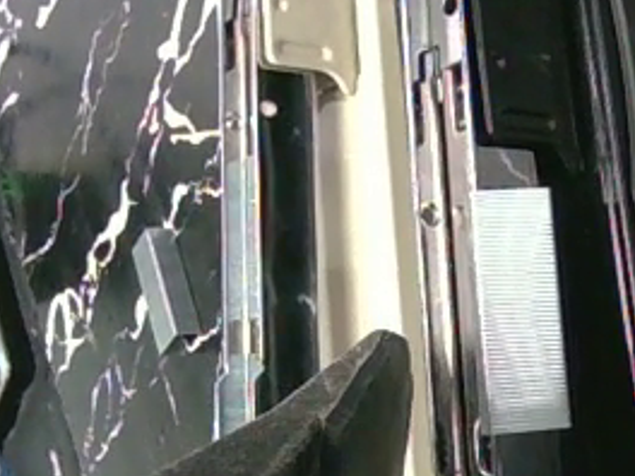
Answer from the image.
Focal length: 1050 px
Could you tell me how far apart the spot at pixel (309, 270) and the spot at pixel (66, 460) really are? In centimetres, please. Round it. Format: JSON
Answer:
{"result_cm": 22}
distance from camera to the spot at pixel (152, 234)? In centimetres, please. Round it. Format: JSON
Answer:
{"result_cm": 32}
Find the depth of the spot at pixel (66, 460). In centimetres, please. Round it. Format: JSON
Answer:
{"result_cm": 41}
